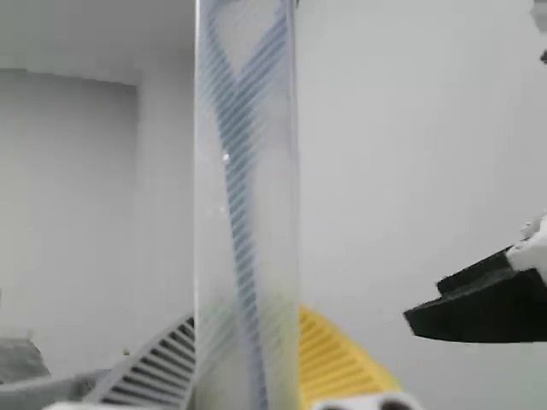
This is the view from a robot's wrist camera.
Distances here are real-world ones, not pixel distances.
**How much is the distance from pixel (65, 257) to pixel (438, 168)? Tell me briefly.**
roughly 1.30 meters

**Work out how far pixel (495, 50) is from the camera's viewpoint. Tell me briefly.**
Depth: 0.64 meters.

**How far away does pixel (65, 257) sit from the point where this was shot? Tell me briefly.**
Close to 1.44 meters.

